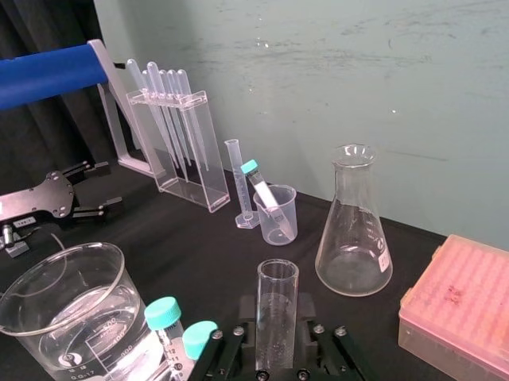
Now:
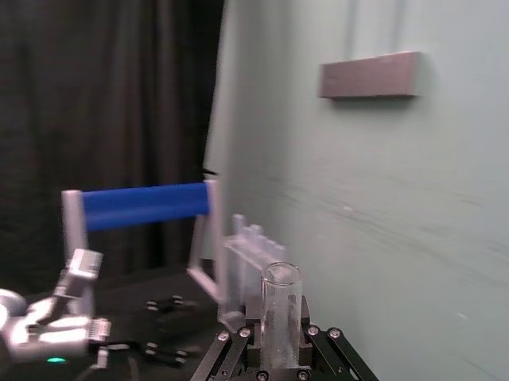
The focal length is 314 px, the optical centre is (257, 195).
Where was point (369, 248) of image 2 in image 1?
[298, 82]
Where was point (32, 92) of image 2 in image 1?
out of view
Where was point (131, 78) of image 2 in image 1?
out of view
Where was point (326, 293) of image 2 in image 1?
[271, 148]
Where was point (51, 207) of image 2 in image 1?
out of view
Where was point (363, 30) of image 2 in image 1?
out of view
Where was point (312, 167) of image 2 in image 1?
[218, 12]
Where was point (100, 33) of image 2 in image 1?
out of view
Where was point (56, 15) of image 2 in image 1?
out of view
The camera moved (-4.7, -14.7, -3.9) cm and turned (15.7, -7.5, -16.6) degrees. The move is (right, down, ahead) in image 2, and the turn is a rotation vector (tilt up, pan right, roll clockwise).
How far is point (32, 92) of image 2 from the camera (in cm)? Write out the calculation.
In image 1: out of view, so can't triangulate
Estimated depth ≈ 103.1 cm
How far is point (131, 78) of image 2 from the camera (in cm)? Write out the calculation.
In image 1: out of view, so can't triangulate
Estimated depth ≈ 100.3 cm
